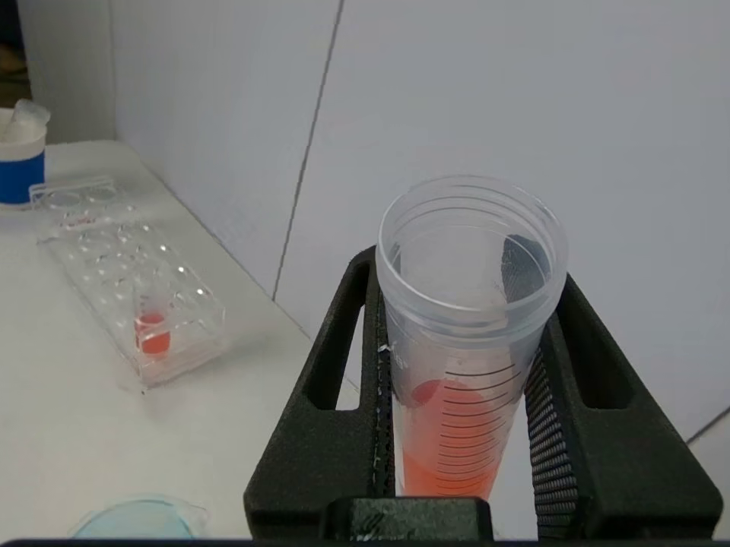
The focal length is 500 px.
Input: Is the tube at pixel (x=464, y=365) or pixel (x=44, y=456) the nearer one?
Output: tube at pixel (x=464, y=365)
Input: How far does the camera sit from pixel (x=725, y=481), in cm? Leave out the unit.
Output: 29.5
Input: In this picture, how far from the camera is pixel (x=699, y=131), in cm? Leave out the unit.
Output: 25.4
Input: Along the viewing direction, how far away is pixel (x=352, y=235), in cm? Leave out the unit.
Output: 48.3
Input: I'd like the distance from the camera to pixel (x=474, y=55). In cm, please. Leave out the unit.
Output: 33.8
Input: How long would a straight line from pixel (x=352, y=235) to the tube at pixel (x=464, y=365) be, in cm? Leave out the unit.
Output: 39.2
